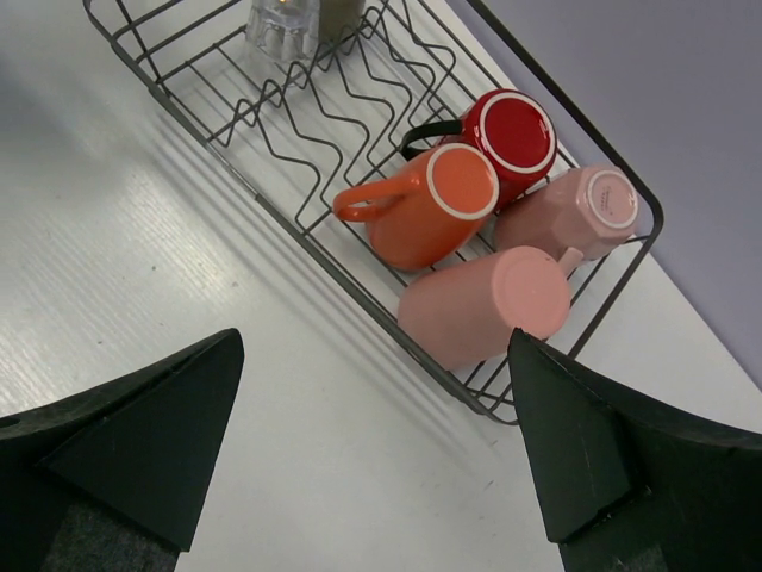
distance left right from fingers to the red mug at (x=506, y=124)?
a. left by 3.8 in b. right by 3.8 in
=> b
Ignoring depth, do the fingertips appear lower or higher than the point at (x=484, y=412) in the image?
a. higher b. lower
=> a
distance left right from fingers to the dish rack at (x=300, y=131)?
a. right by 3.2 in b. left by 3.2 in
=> b
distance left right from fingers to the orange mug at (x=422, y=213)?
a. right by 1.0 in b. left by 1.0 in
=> a
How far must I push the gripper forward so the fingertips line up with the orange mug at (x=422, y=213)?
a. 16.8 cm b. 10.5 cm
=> a
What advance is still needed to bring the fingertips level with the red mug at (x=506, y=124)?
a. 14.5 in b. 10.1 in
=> b
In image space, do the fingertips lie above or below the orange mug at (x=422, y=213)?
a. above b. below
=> b
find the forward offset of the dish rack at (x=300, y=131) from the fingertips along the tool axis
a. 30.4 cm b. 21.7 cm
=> a
